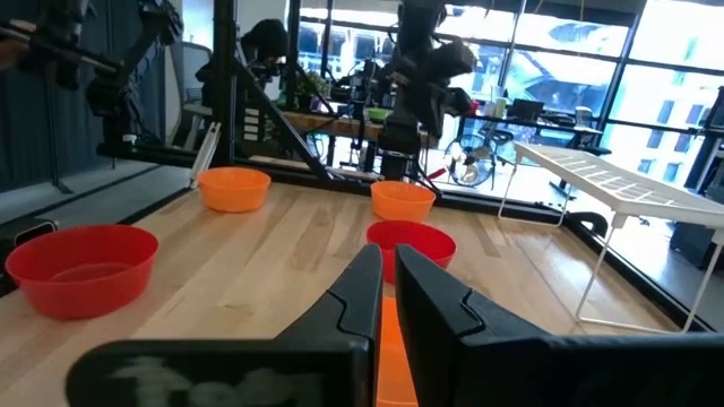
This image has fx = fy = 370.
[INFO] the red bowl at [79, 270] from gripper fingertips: 0.419 meters.
